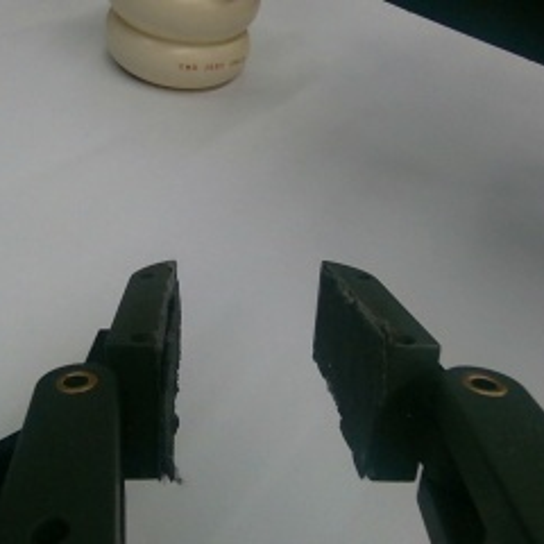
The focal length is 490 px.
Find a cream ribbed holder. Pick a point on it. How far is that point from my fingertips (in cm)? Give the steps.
Where the fingertips would meet: pixel (248, 304), depth ≈ 11.4 cm
Cream ribbed holder: pixel (177, 39), depth ≈ 30.7 cm
Forward = object depth - fingertip depth = 30.7 - 11.4 = 19.3 cm
Right of the fingertips ≈ -2.7 cm
Down from the fingertips ≈ -15.3 cm
Distance = √(forward² + right² + down²) = √(19.3² + (-2.7)² + (-15.3)²) = 24.8 cm
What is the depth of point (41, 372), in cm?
19.4
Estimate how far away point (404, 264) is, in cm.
26.3
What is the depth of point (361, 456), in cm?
8.1
